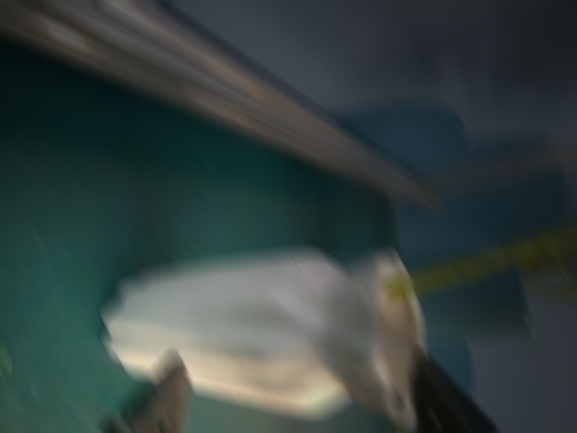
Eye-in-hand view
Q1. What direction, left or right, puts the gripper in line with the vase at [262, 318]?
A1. left

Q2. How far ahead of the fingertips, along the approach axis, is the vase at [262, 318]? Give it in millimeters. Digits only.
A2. 16

